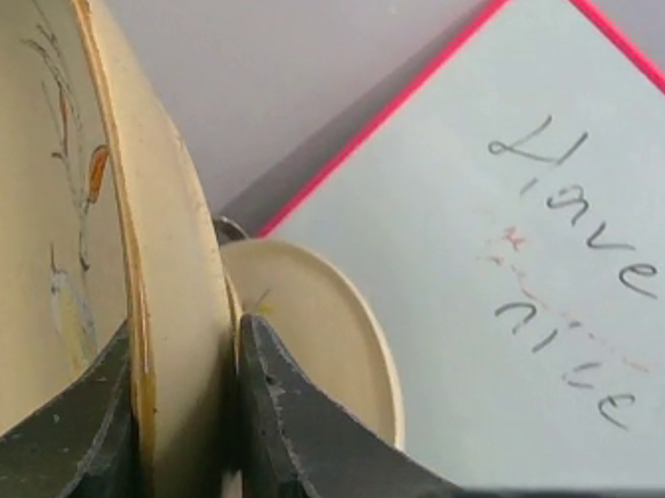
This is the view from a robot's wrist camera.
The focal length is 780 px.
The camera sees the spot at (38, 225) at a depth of 206 mm.
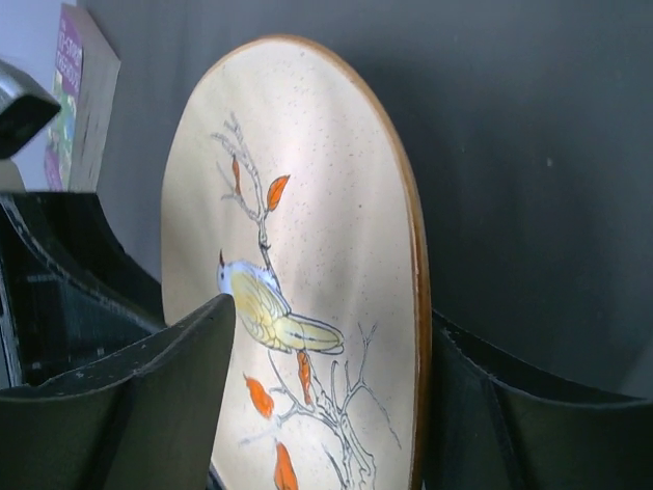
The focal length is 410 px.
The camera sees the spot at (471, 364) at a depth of 85 mm.
